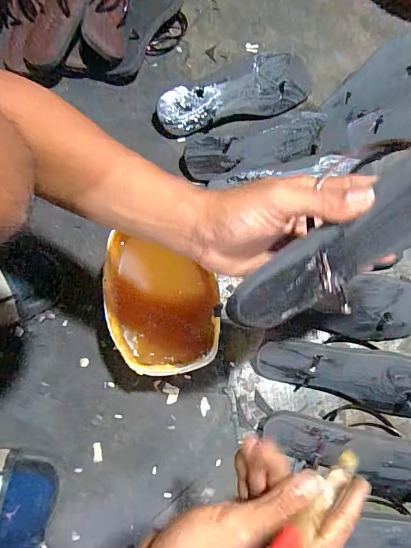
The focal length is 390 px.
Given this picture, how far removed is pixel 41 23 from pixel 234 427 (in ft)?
2.237

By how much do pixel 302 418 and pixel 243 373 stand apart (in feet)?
0.335

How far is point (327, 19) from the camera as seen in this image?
2.566 feet

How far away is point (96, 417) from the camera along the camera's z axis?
0.525m

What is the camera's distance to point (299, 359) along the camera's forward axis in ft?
1.675

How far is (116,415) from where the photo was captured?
0.525 meters

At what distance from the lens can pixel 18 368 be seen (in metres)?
0.544

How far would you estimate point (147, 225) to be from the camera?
309mm

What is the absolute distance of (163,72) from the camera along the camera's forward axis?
67.5 cm

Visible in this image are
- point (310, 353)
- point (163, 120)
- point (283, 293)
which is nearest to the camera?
point (283, 293)

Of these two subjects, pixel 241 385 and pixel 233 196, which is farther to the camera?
pixel 241 385

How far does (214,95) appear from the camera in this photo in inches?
24.52

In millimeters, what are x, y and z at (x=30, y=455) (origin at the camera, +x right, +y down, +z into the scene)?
(-210, 219, 503)

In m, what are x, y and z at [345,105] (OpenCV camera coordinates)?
(0.230, -0.278, 0.624)

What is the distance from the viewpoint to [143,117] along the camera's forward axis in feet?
2.194

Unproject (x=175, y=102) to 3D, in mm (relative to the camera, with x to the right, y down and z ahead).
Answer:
(-44, -266, 612)

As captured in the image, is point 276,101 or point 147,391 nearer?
point 147,391

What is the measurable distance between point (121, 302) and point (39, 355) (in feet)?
0.481

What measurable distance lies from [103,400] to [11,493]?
0.442ft

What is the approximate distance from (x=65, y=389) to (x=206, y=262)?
0.333 m

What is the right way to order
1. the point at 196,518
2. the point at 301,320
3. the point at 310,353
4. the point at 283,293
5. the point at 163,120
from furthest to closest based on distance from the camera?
the point at 163,120 > the point at 301,320 > the point at 310,353 > the point at 283,293 > the point at 196,518

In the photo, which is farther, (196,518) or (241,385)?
(241,385)

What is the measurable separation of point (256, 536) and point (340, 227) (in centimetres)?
20.0
